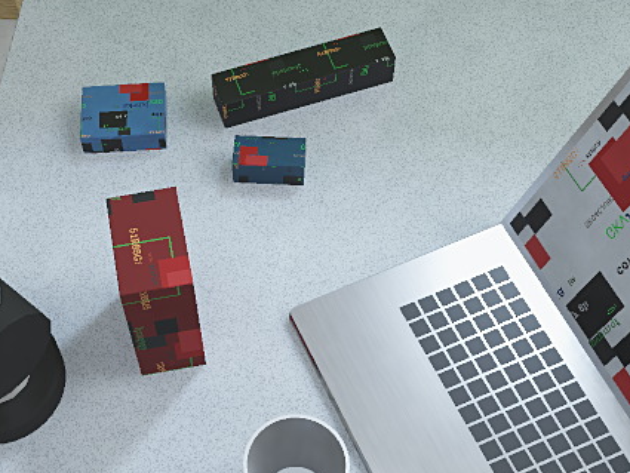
Prompt: camera to the surface at (587, 150) distance pls
Answer in millimeters.
Response: About 1069mm from the camera.

Prompt: So how far away from us is the box near (269, 160) in this picture (millimeters)?
Response: 1174mm or so.

Prompt: How far back from the lens is the laptop near (587, 375) (millimeters)?
Response: Estimated at 1083mm.

Prompt: Which is the far one, the surface at (137, 63) or the surface at (316, 448)?
Response: That would be the surface at (137, 63).

Prompt: What's the camera depth reading for the surface at (590, 445) (millimeters)?
Response: Close to 1048mm.

Prompt: the depth at the surface at (607, 206) (millimeters)?
Response: It's about 1058mm away.

